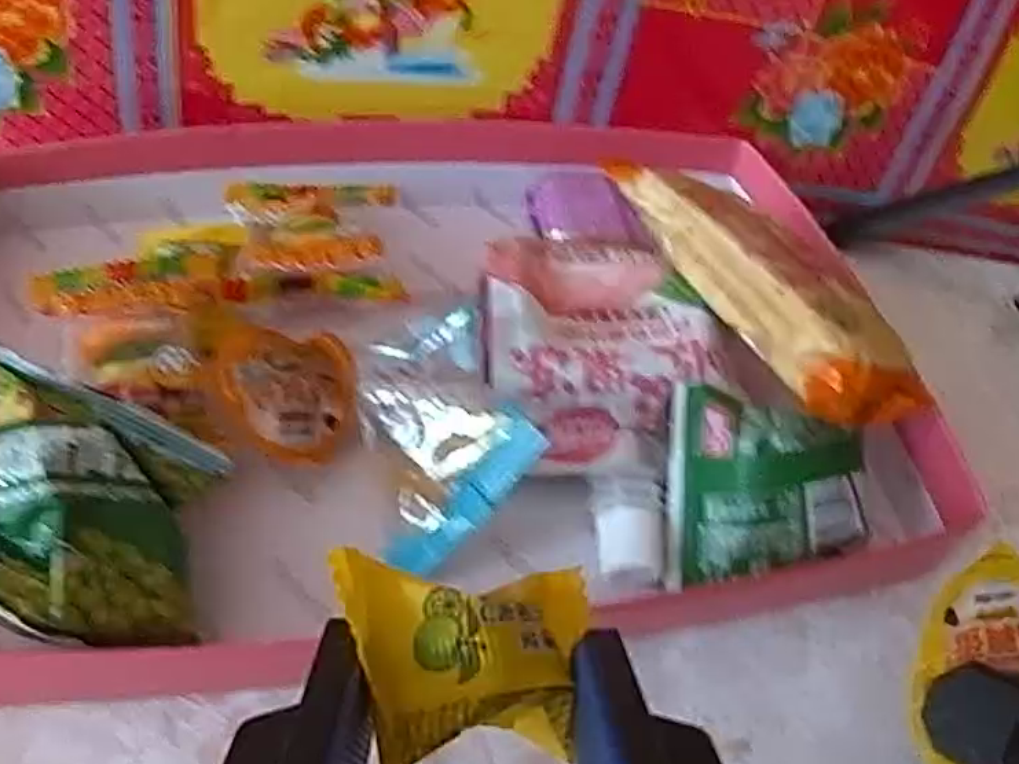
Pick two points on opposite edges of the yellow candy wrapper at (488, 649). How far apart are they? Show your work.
True size ≈ 3.0 cm
Opposite edges: (360, 664), (579, 640)
Size in pixels = √((579 − 360)² + (664 − 640)²) = 220 px
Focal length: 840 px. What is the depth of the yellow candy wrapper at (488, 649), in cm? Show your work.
Depth = focal length × true size / size in pixels = 840 × 3.0 / 220 = 11.5 cm
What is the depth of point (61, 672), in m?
0.143
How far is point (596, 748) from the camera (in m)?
0.097
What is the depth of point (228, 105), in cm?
25.2
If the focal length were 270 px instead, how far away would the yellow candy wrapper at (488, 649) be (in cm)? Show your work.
Depth = focal length × true size / size in pixels = 270 × 3.0 / 220 = 3.7 cm
